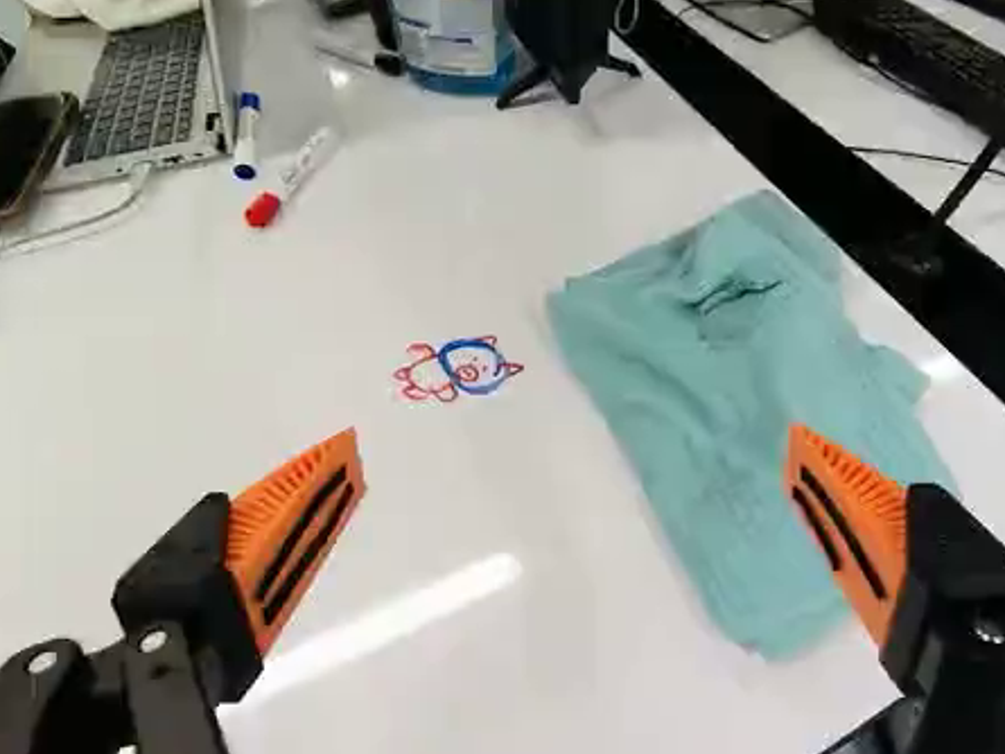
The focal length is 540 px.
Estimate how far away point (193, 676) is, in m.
0.096
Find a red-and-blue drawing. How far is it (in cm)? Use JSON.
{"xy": [457, 371], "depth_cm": 35.1}
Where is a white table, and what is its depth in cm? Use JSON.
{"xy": [127, 439], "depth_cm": 32.2}
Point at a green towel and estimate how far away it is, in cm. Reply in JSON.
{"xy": [735, 414], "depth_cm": 30.9}
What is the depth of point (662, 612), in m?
0.266
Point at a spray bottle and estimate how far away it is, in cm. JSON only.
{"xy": [446, 10], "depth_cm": 47.8}
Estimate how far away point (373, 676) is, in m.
0.251
